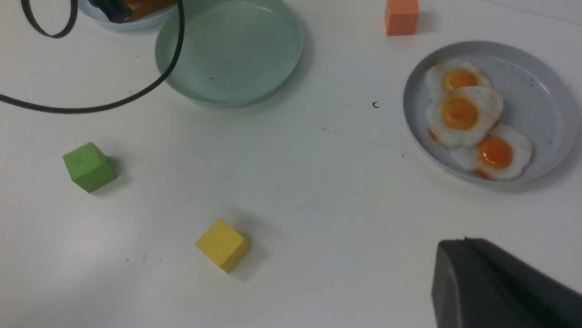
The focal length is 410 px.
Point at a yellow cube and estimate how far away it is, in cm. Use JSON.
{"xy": [223, 243], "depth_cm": 39.7}
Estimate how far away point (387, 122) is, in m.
0.483
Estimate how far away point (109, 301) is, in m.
0.412
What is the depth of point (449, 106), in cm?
46.6
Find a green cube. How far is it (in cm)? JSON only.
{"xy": [89, 166], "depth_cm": 43.9}
